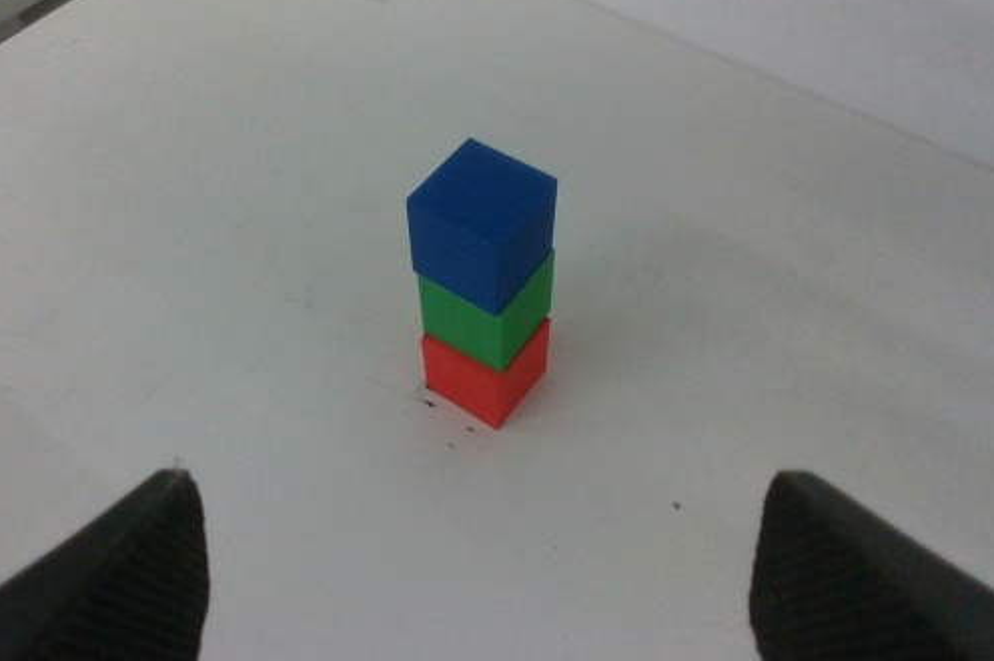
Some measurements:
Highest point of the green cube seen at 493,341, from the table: 0.097 meters
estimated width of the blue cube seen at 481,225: 0.070 meters
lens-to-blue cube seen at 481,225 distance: 0.386 meters
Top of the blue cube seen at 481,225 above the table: 0.151 meters
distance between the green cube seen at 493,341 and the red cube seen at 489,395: 0.049 meters
